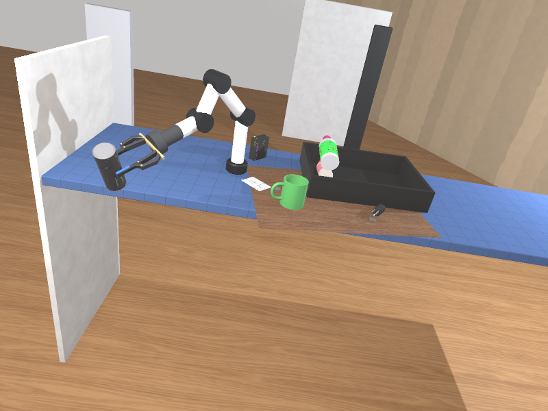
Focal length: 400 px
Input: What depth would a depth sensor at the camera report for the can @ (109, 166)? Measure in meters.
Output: 0.97 m.
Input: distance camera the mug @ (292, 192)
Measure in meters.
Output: 1.15 m.
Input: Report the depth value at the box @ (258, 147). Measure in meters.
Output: 1.44 m.
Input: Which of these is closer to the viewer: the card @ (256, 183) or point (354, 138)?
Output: The card @ (256, 183).
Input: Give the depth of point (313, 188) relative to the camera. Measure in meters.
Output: 1.25 m.
